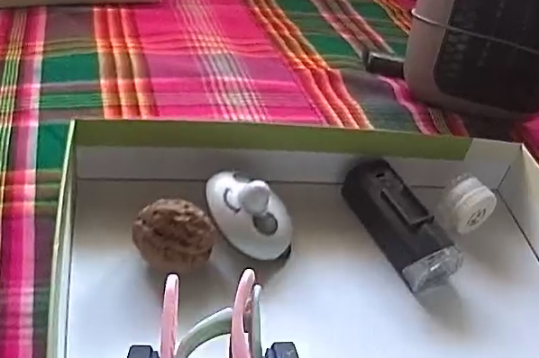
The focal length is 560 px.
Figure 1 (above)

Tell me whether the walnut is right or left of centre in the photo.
left
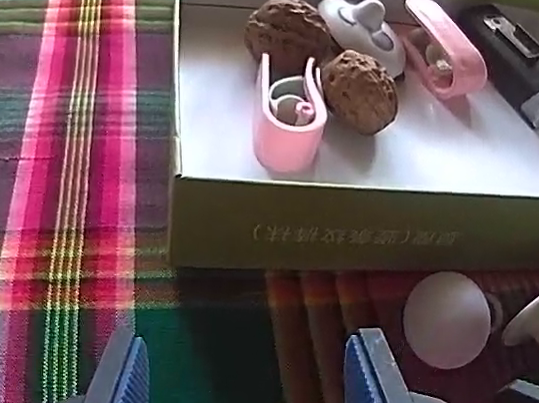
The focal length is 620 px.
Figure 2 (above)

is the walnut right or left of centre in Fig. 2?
right
